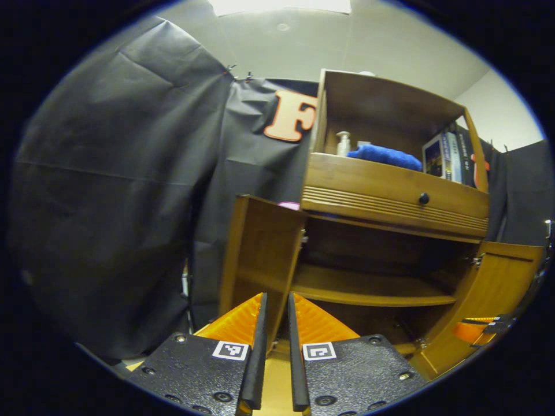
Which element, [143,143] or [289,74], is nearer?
[143,143]

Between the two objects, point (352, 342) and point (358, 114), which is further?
point (358, 114)

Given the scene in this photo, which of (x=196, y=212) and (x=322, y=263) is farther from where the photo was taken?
(x=322, y=263)

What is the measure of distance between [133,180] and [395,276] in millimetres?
942

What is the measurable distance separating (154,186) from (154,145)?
13.4cm

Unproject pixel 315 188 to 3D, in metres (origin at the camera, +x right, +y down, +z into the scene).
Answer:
(0.080, -0.048, 0.384)

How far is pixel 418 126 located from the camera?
1.879 ft

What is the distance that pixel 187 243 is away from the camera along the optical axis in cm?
63.0

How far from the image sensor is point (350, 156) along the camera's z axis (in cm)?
43.1

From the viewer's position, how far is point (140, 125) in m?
0.353

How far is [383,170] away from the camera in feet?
1.131

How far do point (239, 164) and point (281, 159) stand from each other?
177mm

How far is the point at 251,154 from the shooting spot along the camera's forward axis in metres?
0.741

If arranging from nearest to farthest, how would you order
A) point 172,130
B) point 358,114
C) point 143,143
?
1. point 143,143
2. point 172,130
3. point 358,114

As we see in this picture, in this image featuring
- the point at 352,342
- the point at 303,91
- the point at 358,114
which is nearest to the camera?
the point at 352,342

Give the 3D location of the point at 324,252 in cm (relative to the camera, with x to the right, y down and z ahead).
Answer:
(19.3, 20.9, 73.1)

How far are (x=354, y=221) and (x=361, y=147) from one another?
20.5 centimetres

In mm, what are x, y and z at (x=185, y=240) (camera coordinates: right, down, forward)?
(-335, 133, 603)

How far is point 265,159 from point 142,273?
662mm

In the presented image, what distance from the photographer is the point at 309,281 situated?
509mm

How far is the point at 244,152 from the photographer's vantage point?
73.2cm

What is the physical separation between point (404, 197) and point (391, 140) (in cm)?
53.9

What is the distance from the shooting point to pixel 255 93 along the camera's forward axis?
804 mm
